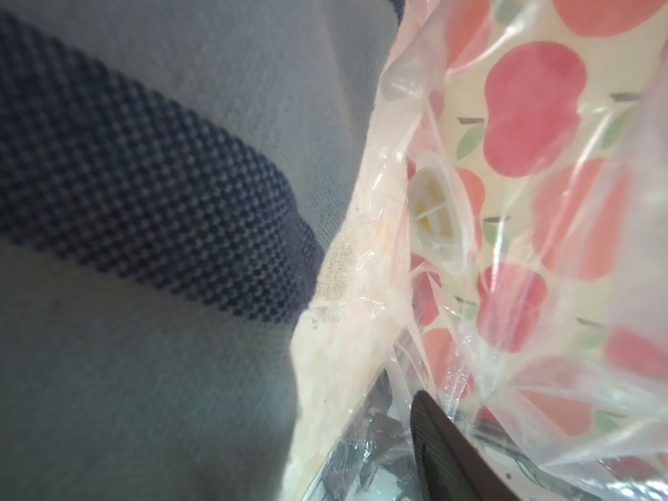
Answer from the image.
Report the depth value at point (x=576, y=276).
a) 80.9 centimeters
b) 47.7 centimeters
b)
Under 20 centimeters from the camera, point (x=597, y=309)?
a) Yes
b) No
b)
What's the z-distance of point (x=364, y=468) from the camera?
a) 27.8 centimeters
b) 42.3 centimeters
b)
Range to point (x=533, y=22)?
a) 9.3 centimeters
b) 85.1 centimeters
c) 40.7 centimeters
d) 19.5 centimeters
c)
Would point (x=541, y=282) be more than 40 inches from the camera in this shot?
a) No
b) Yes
a)
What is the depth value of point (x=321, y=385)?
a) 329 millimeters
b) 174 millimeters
a)
